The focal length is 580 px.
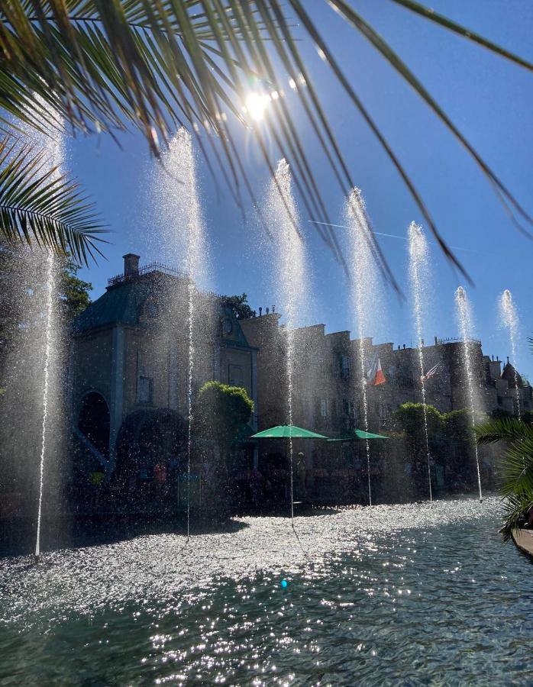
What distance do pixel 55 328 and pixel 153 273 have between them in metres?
4.83

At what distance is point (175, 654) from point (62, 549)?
5893 mm

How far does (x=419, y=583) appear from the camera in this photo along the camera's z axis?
276 inches

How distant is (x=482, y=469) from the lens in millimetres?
28438

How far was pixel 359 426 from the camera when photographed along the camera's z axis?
37.5m

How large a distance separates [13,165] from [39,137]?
0.64 m

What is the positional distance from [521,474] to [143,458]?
17932mm

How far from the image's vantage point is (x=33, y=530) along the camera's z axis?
1219 cm

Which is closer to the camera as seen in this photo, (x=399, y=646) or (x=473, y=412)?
(x=399, y=646)

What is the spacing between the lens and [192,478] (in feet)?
50.8

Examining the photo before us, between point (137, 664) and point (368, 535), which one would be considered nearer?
point (137, 664)

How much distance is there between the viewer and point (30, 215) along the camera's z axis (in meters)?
3.37

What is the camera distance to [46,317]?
2097 cm

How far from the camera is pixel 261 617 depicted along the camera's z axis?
222 inches

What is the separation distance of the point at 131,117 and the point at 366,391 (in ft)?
123

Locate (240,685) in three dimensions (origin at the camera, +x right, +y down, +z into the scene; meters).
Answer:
(-0.18, 2.39, 4.06)

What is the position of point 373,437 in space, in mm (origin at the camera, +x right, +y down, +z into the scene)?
(4200, 3718, 22953)

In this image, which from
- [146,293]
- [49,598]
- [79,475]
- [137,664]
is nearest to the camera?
[137,664]

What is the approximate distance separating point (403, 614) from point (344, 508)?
12.2 meters

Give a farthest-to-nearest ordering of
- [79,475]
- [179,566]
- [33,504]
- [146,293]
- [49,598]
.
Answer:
[146,293] → [79,475] → [33,504] → [179,566] → [49,598]

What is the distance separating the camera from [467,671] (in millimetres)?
4277

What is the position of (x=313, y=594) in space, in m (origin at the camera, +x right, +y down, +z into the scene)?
(0.52, 2.80, 6.49)

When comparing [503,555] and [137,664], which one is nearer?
[137,664]
